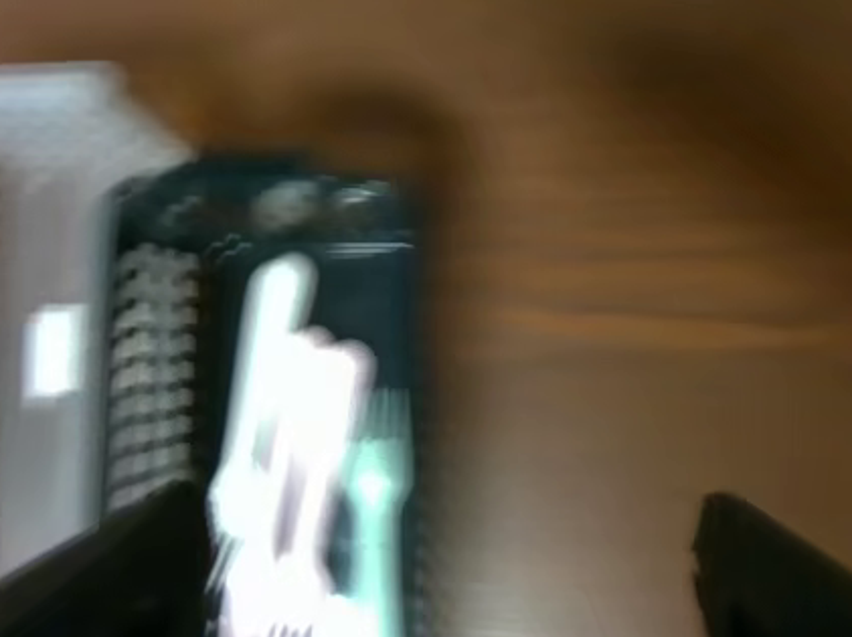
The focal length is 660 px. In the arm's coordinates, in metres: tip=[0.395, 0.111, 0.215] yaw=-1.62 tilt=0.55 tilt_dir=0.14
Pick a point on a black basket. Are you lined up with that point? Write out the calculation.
Black basket: pixel (197, 225)
Where the gripper would land: (504, 418)
Error right in the picture ≈ -0.136 m
Error up in the picture ≈ 0.087 m
Picture right, in the arm's axes = (cos(yaw), sin(yaw)) = (cos(-1.62), sin(-1.62)) = (-0.049, -0.999)
Picture up, in the arm's axes = (-sin(yaw), cos(yaw)) = (0.999, -0.049)
Move = error right · picture right + error up · picture up = -0.136 · (-0.049, -0.999) + 0.087 · (0.999, -0.049) = (0.094, 0.132) m
New position = tip + move = (0.395, 0.111) + (0.094, 0.132) = (0.489, 0.243) m
Distance to move = √(0.094² + 0.132²) = 0.162 m
Lined up (within 0.02 m)? 0.162 ≥ 0.02, so no
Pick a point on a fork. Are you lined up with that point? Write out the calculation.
Fork: pixel (381, 474)
Where the gripper would land: (504, 418)
Error right in the picture ≈ -0.060 m
Error up in the picture ≈ -0.028 m
Picture right, in the arm's axes = (cos(yaw), sin(yaw)) = (cos(-1.62), sin(-1.62)) = (-0.049, -0.999)
Picture up, in the arm's axes = (-sin(yaw), cos(yaw)) = (0.999, -0.049)
Move = error right · picture right + error up · picture up = -0.060 · (-0.049, -0.999) + (-0.028) · (0.999, -0.049) = (-0.025, 0.061) m
New position = tip + move = (0.395, 0.111) + (-0.025, 0.061) = (0.370, 0.172) m
Distance to move = √((-0.025)² + 0.061²) = 0.066 m
Lined up (within 0.02 m)? 0.066 ≥ 0.02, so no
